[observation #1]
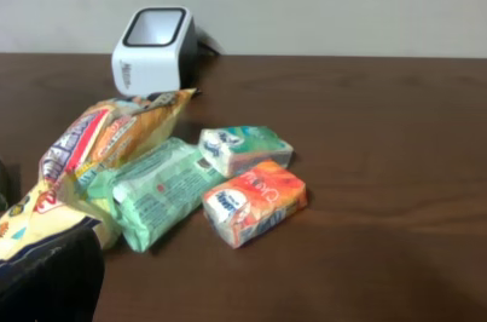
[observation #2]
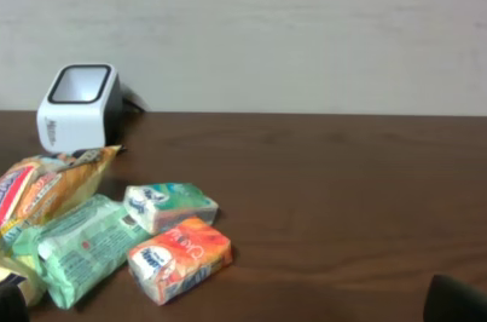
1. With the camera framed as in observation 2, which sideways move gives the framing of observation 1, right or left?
left
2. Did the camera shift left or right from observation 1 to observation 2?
right
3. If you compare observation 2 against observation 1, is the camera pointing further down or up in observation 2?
up
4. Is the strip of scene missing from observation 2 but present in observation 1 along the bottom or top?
bottom
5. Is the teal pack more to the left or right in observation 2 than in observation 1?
left
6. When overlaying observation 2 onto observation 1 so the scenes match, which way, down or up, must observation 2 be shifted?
up
